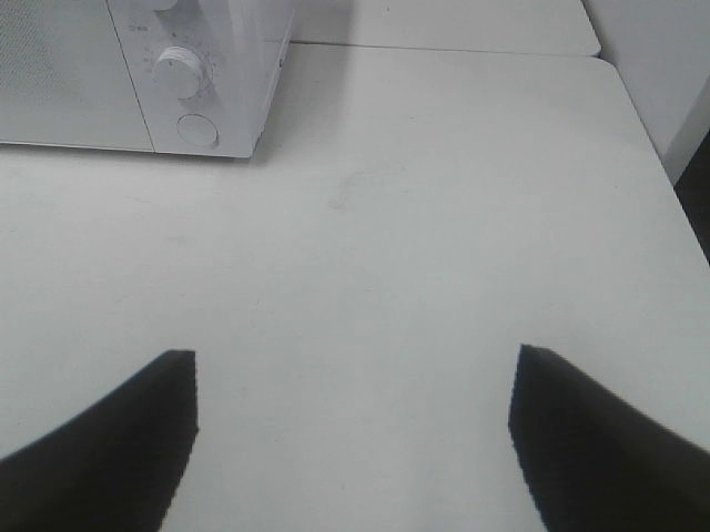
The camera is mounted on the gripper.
Is the point at [40, 505] more in the foreground than the point at [240, 19]? (yes/no)
Answer: yes
What distance separates the point at [162, 304] from the camera? In cm, please.
Answer: 42.8
From the camera, how far is the point at [311, 358]? In cm, please.
Answer: 39.7
I wonder if the point at [424, 320] is further away from the camera than the point at [545, 108]. (yes/no)
Answer: no
Depth to the point at [557, 133], please. In cm, please.
Answer: 58.5
